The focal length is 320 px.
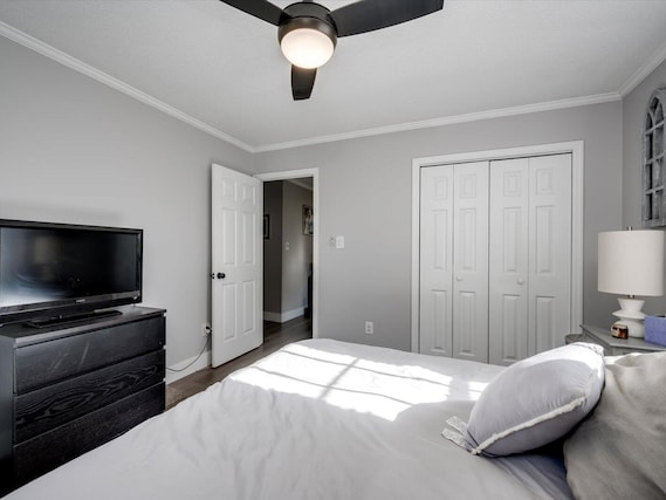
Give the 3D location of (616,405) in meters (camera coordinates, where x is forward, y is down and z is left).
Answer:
(0.78, 0.37, -0.68)

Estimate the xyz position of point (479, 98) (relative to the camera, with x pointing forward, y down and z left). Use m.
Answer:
(2.66, -1.24, -1.20)

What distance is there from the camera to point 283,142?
3.70 m

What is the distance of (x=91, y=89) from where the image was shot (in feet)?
7.29

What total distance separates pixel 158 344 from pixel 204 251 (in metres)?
1.25

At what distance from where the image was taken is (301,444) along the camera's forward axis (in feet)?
3.12

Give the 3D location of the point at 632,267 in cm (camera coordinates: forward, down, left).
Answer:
(185, 10, -169)

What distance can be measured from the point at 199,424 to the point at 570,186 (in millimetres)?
3161

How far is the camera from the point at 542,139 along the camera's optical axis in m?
2.78

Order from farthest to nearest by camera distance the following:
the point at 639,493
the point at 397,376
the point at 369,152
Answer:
1. the point at 369,152
2. the point at 397,376
3. the point at 639,493

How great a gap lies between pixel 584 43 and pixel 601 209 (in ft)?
4.27

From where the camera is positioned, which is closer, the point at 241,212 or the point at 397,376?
the point at 397,376

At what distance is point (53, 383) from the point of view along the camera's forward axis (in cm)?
161

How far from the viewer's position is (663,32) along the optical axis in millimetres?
1881

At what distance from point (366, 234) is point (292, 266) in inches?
97.7

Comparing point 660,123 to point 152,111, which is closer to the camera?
point 660,123

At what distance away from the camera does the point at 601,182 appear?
8.66ft

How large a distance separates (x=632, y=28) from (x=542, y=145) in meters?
0.99

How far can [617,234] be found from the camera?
1902 mm

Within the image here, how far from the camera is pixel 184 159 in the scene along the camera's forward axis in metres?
2.98

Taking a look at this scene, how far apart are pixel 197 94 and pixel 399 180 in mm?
1966

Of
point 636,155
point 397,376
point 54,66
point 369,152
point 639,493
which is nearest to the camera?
point 639,493
